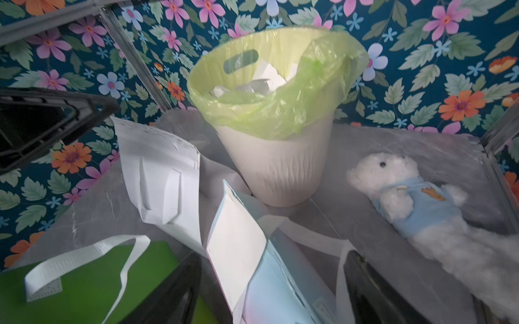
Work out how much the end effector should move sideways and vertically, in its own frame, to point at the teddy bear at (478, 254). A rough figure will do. Right by 11 in, down by 5 in.
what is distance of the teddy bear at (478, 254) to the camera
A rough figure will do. Approximately 10 in.
